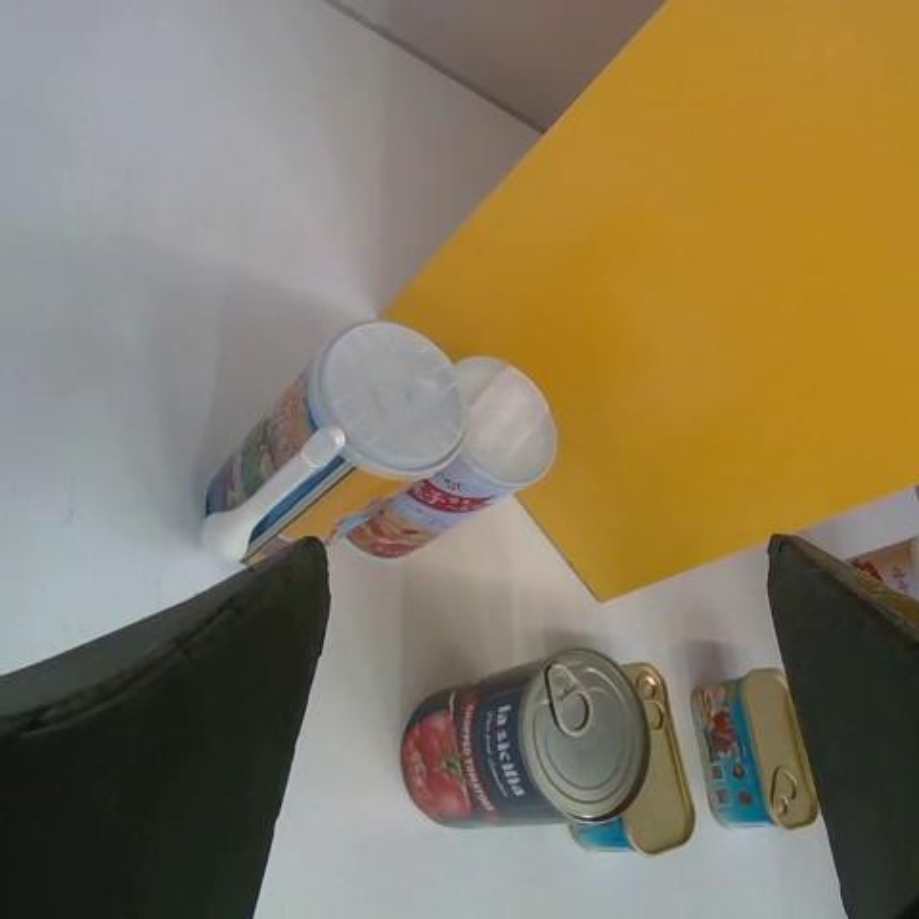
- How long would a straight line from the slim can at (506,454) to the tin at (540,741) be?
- Around 126 mm.
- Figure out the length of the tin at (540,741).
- Around 126 mm.
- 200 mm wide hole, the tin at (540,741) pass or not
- Yep.
